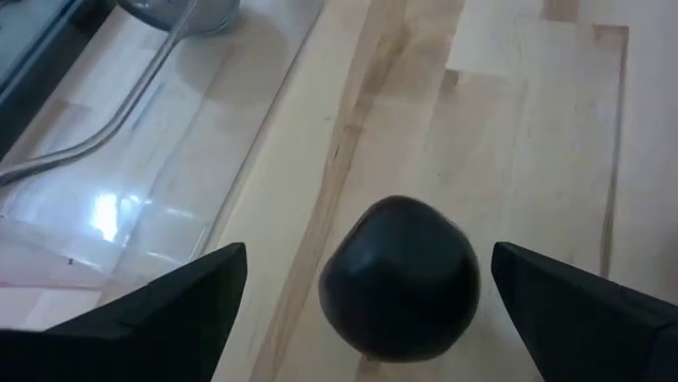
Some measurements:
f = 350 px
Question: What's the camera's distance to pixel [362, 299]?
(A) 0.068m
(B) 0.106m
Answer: (B) 0.106m

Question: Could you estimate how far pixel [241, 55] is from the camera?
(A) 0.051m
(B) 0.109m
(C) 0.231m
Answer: (C) 0.231m

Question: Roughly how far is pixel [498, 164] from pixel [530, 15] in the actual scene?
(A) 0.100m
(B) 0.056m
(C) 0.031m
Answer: (A) 0.100m

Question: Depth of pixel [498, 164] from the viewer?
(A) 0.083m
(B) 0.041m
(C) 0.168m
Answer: (C) 0.168m

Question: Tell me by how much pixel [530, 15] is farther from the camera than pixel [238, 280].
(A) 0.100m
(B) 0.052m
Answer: (A) 0.100m

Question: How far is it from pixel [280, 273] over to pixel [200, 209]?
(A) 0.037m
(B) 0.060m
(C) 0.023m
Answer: (B) 0.060m

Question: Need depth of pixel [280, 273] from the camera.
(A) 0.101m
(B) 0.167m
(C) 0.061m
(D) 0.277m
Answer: (B) 0.167m

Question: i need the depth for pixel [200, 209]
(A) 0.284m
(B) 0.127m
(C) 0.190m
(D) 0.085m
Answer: (C) 0.190m

